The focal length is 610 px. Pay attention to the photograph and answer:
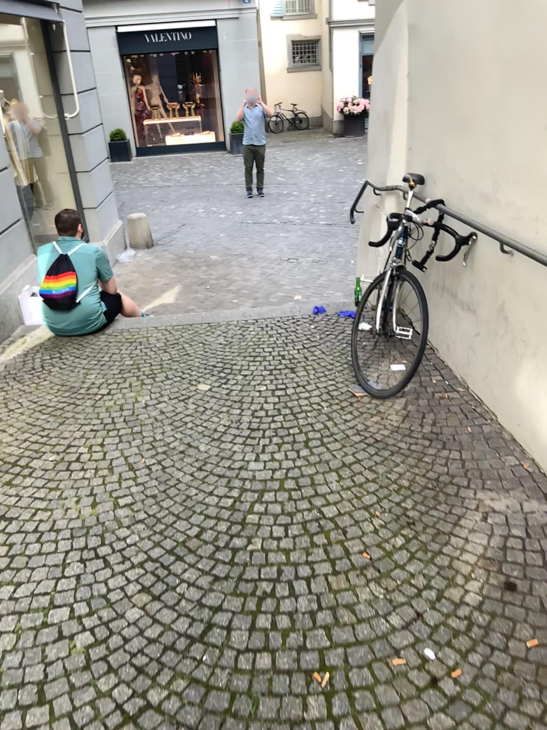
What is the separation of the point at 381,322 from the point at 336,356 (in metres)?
0.38

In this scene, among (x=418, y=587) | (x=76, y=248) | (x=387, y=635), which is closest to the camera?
(x=387, y=635)

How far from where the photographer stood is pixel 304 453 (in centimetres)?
275

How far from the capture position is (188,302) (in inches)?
193

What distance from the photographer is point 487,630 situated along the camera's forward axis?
5.82 ft

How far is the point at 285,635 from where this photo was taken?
1.81 m

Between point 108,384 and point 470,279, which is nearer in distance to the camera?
point 470,279

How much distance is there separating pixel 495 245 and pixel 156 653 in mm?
2076

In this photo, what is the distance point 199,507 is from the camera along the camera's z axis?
7.97 ft

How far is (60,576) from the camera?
2096 mm

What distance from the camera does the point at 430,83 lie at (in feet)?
11.2

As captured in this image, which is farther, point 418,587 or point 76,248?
point 76,248

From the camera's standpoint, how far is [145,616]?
75.4 inches

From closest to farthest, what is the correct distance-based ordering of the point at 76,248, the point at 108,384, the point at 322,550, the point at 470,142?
1. the point at 322,550
2. the point at 470,142
3. the point at 108,384
4. the point at 76,248

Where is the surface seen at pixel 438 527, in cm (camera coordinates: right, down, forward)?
(60, 61, 220)

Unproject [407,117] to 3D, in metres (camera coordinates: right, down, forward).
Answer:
(0.88, -1.56, 3.97)

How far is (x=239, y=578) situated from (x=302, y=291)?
324cm

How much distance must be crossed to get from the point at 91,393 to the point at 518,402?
2256mm

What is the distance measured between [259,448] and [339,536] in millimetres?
724

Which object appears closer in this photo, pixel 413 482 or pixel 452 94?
pixel 413 482

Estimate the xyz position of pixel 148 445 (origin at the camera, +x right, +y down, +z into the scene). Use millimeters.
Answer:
(-592, 418, 2910)

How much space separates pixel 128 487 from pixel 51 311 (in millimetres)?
2114

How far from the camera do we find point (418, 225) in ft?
10.7
